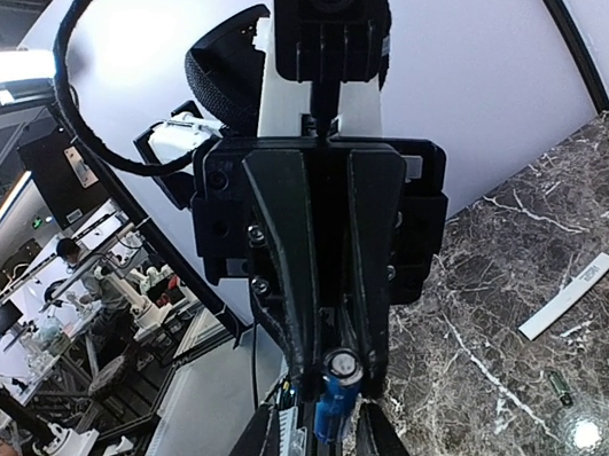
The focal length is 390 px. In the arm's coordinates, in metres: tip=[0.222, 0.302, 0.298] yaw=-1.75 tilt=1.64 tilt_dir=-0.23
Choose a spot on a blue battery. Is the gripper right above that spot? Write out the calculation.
Blue battery: pixel (343, 369)
Spot straight below the gripper: (319, 420)
Gap right in the image ~ 0.018 m
Gap up in the image ~ -0.004 m
Image right, in the arm's axes = (cos(yaw), sin(yaw)) = (cos(-1.75), sin(-1.75)) = (-0.178, -0.984)
Image up, in the arm's axes = (-sin(yaw), cos(yaw)) = (0.984, -0.178)
Move = gap right * image right + gap up * image up = 0.018 * (-0.178, -0.984) + (-0.004) * (0.984, -0.178) = (-0.007, -0.017) m
Target = tip + move = (0.222, 0.302) + (-0.007, -0.017) = (0.215, 0.285) m
Distance to move = sqrt((-0.007)**2 + (-0.017)**2) = 0.018 m
Lined up (within 0.02 m)? 0.018 < 0.02, so yes
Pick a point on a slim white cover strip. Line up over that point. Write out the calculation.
Slim white cover strip: pixel (544, 317)
Spot straight below the gripper: (319, 420)
Gap right in the image ~ 0.121 m
Gap up in the image ~ 0.274 m
Image right, in the arm's axes = (cos(yaw), sin(yaw)) = (cos(-1.75), sin(-1.75)) = (-0.178, -0.984)
Image up, in the arm's axes = (-sin(yaw), cos(yaw)) = (0.984, -0.178)
Move = gap right * image right + gap up * image up = 0.121 * (-0.178, -0.984) + 0.274 * (0.984, -0.178) = (0.248, -0.168) m
Target = tip + move = (0.222, 0.302) + (0.248, -0.168) = (0.470, 0.134) m
Distance to move = sqrt(0.248**2 + (-0.168)**2) = 0.300 m
Lined up before the move (within 0.02 m)? 0.300 >= 0.02, so no
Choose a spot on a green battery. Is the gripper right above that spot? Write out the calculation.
Green battery: pixel (556, 380)
Spot straight below the gripper: (319, 420)
Gap right in the image ~ 0.090 m
Gap up in the image ~ 0.181 m
Image right, in the arm's axes = (cos(yaw), sin(yaw)) = (cos(-1.75), sin(-1.75)) = (-0.178, -0.984)
Image up, in the arm's axes = (-sin(yaw), cos(yaw)) = (0.984, -0.178)
Move = gap right * image right + gap up * image up = 0.090 * (-0.178, -0.984) + 0.181 * (0.984, -0.178) = (0.162, -0.121) m
Target = tip + move = (0.222, 0.302) + (0.162, -0.121) = (0.384, 0.181) m
Distance to move = sqrt(0.162**2 + (-0.121)**2) = 0.202 m
Lined up (within 0.02 m)? 0.202 >= 0.02, so no
